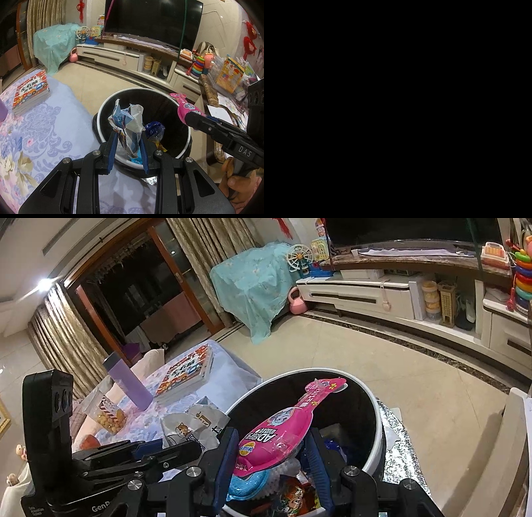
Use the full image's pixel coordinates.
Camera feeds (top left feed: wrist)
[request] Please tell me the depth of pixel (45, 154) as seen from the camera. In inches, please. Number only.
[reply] 5.5
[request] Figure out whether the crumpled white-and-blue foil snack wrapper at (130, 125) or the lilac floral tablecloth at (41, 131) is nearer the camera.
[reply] crumpled white-and-blue foil snack wrapper
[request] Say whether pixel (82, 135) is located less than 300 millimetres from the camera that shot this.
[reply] Yes
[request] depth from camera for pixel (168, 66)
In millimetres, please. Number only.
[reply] 1142
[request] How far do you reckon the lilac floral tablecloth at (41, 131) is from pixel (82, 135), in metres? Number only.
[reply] 0.116
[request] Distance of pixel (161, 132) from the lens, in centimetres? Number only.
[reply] 23.1
